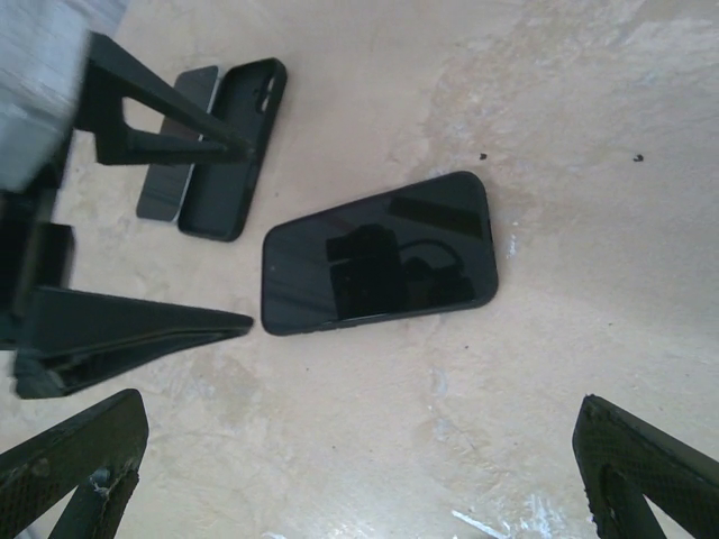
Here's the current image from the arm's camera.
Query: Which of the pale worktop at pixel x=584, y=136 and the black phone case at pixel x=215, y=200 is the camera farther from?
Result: The black phone case
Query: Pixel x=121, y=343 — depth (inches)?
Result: 6.0 in
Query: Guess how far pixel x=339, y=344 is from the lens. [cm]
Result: 26.1 cm
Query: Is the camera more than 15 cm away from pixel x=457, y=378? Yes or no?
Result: Yes
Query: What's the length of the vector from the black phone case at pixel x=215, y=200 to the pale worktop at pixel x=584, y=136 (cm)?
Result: 26.2 cm
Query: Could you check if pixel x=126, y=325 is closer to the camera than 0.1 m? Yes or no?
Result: No
